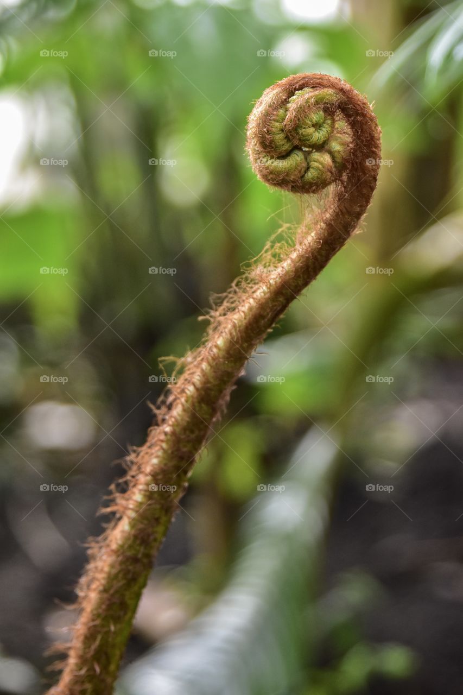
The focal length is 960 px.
<question>Determine the physical width of the curled spiral.</question>
<answer>Maybe 1.5 inches.</answer>
